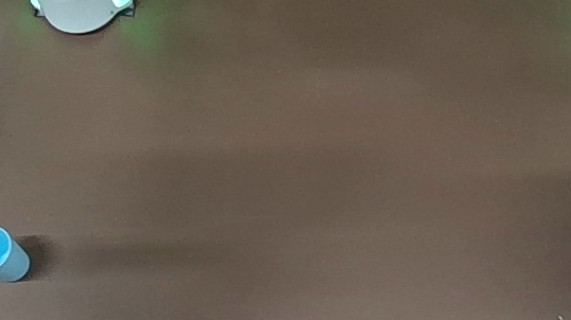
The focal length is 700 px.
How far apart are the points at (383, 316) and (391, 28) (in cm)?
53.6
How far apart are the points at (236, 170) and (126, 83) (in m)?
0.27
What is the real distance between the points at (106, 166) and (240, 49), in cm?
31.6
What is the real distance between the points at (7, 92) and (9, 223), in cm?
25.4
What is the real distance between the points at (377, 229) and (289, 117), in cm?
26.1
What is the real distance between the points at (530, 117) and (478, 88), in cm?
10.3
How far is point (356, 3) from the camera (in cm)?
128.1
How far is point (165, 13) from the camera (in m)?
1.29
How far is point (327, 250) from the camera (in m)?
1.12
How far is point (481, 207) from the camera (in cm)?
114.3
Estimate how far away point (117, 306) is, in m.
1.10
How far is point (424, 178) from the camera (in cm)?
116.5
